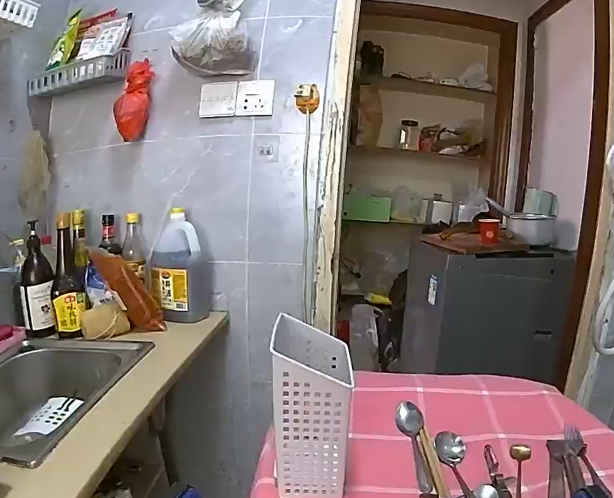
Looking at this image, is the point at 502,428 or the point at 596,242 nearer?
the point at 502,428

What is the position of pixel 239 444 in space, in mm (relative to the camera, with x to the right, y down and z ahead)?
(-194, 506, 1077)

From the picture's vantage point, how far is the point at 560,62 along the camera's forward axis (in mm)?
1536

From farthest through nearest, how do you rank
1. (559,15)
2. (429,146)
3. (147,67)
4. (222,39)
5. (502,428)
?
(429,146) > (559,15) > (147,67) > (222,39) > (502,428)

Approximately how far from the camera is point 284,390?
1.228 feet

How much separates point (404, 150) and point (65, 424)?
6.637ft

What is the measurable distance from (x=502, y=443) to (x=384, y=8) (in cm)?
217.5

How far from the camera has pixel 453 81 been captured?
208.5 centimetres

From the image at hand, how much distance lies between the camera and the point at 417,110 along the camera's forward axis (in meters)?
2.238

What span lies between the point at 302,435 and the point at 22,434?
622 mm

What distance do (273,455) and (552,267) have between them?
1.224m

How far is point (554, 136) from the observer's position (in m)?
1.611

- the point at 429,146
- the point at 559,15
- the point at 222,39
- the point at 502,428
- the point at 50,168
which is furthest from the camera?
the point at 429,146

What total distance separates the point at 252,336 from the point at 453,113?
176.9 cm

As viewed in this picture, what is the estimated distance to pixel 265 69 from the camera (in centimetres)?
95.1

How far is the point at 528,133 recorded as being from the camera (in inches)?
74.50

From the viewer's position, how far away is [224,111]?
3.162 ft

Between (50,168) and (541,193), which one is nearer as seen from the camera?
(50,168)

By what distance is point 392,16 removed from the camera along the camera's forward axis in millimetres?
2045

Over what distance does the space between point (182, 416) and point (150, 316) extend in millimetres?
370

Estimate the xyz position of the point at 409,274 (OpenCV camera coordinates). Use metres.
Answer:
(0.422, 0.101, 1.787)

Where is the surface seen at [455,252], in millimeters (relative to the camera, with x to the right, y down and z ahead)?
(462, 2, 1331)

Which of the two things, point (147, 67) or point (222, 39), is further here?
point (147, 67)
